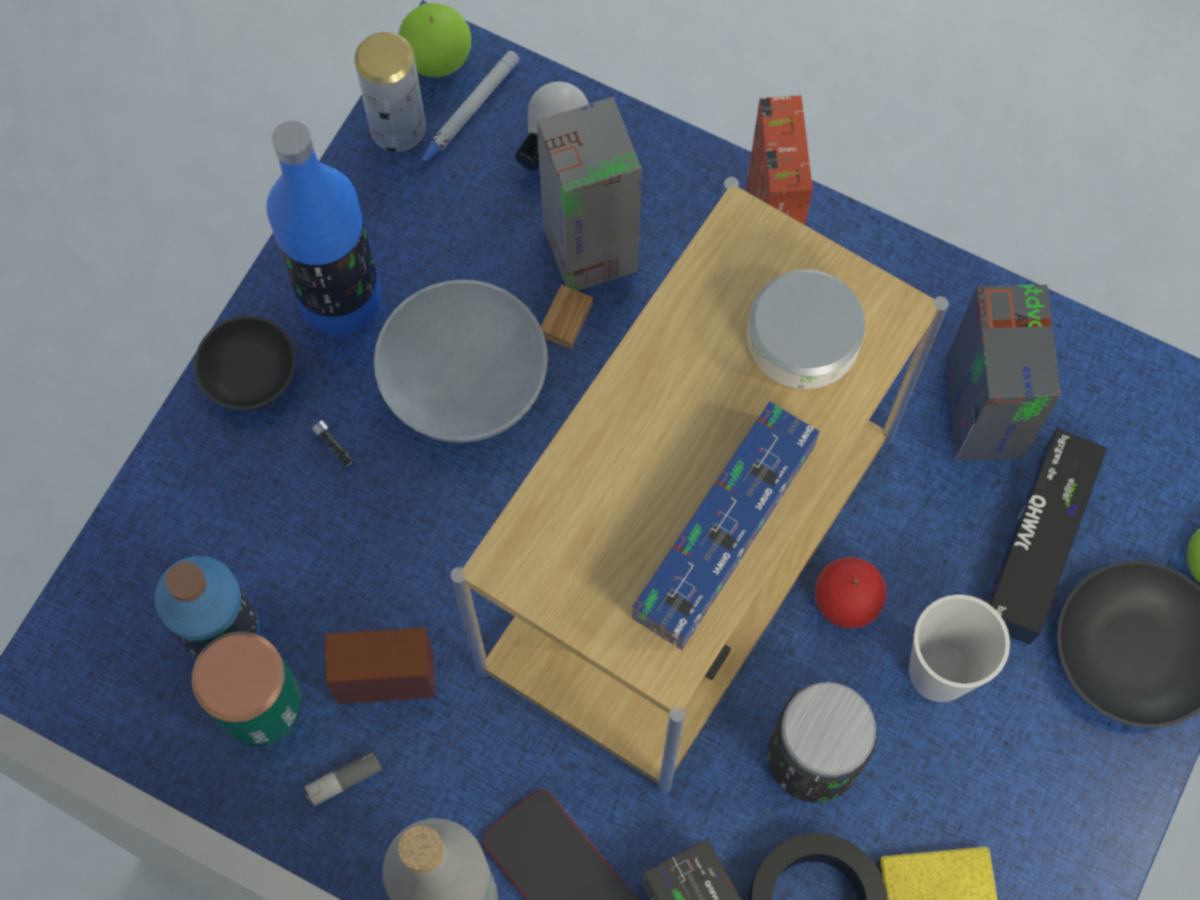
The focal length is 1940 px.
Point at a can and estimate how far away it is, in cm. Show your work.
Pixel: (390, 91)
Edge pixels: (363, 98), (418, 85)
Size in the image = sqrt((418 - 363)^2 + (98 - 85)^2) = 57 px
True size: about 5.1 cm
Distance = focal length * true size / size in the image = 1940 * 5.1 / 57 = 173.6 cm
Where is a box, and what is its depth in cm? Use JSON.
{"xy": [1002, 372], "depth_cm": 159.9}
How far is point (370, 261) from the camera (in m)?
1.713
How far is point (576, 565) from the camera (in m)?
1.396
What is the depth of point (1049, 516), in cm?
167.9
